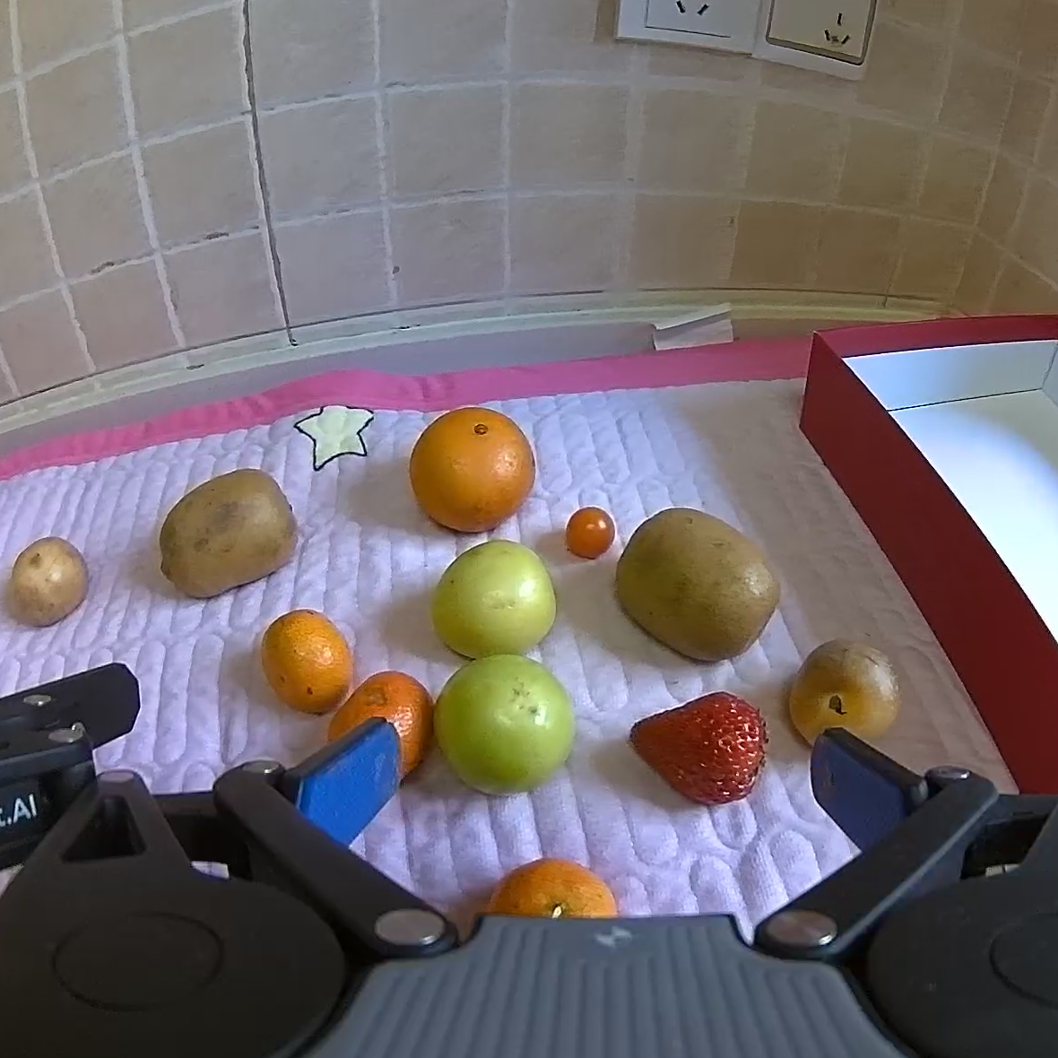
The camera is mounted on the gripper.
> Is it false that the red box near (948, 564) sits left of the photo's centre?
yes
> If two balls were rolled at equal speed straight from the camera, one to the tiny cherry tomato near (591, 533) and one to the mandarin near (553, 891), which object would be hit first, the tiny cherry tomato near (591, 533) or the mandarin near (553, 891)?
the mandarin
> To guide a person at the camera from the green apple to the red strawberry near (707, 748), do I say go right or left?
right
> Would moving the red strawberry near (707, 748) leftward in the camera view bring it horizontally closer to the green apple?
yes
